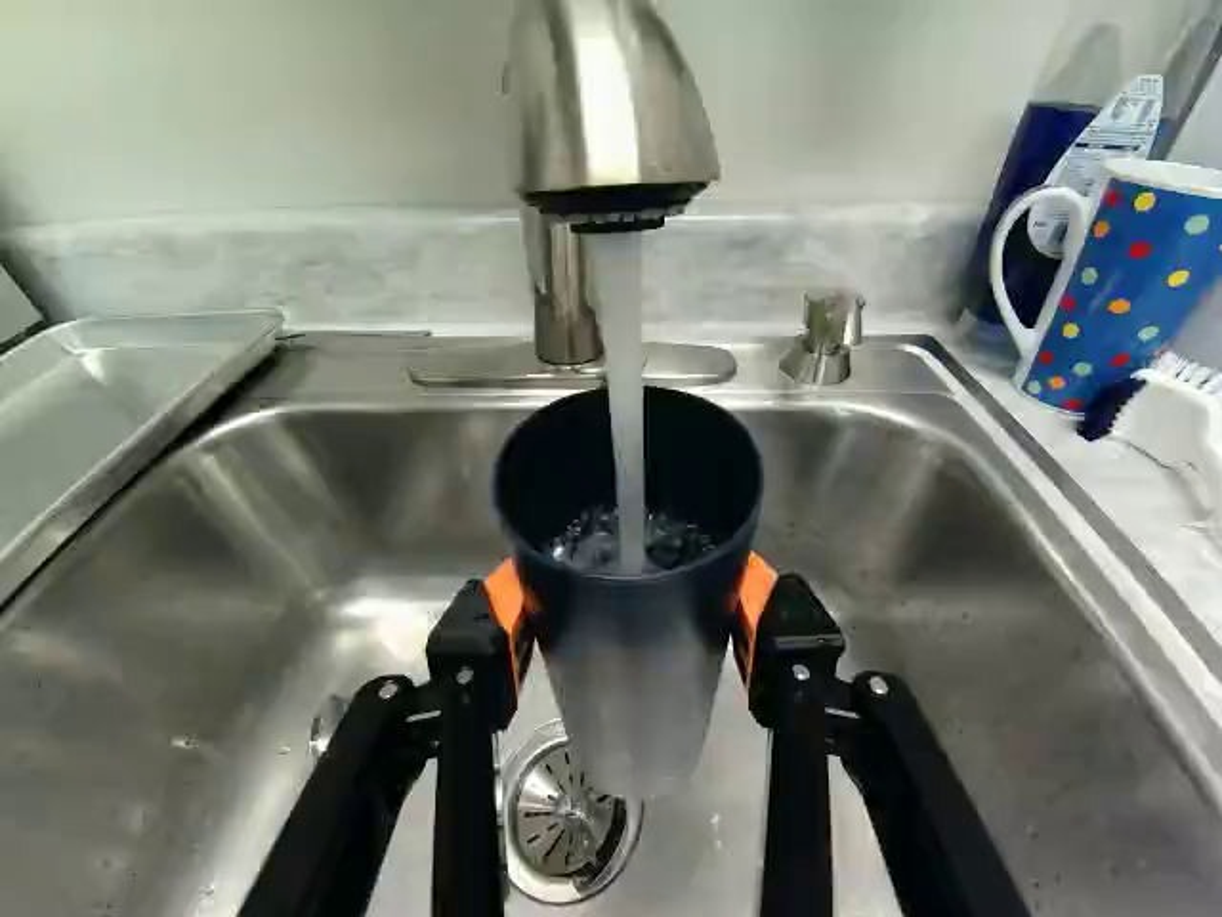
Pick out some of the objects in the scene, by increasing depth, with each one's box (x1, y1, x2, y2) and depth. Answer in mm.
stainless steel faucet: [504, 0, 720, 367], 100 mm
dark blue bottle: [966, 103, 1100, 325], 281 mm
stainless steel sink: [0, 338, 1222, 917], 282 mm
metal sink strainer: [502, 720, 643, 904], 327 mm

